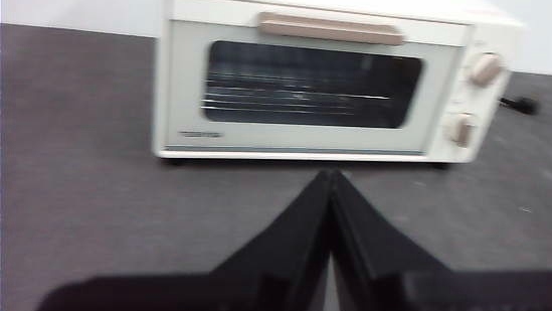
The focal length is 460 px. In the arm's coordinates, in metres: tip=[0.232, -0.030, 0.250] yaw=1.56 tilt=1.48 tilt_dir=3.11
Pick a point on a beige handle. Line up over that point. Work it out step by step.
Beige handle: at (273, 22)
Where the gripper would land: below the picture
Offset right in the picture ~ -0.039 m
Offset up in the picture ~ 0.266 m
Picture right, in the arm's axes = (cos(yaw), sin(yaw)) = (cos(1.56), sin(1.56)) = (0.011, 1.000)
Picture up, in the arm's axes = (-sin(yaw), cos(yaw)) = (-1.000, 0.011)
Move = offset right * picture right + offset up * picture up = -0.039 * (0.011, 1.000) + 0.266 * (-1.000, 0.011) = (-0.266, -0.036) m
Goal = tip + move = (0.232, -0.030) + (-0.266, -0.036) = (-0.034, -0.066) m
Distance to move = sqrt((-0.266)**2 + (-0.036)**2) = 0.268 m
Lined up already (within 0.02 m)? 0.268 >= 0.02, so no
